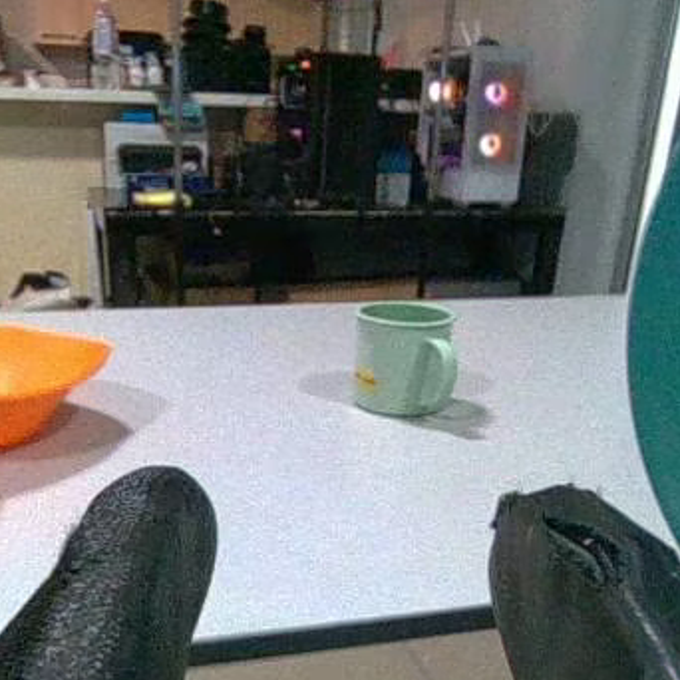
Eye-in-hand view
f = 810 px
Q1. Is the pale green mug @ (406, 354)'s width under 200 millimeters? (Y/N)
A1. Y

Q2. Guess how far the pale green mug @ (406, 354) is from the lens. (Unit: mm) Just the number.
A2. 637

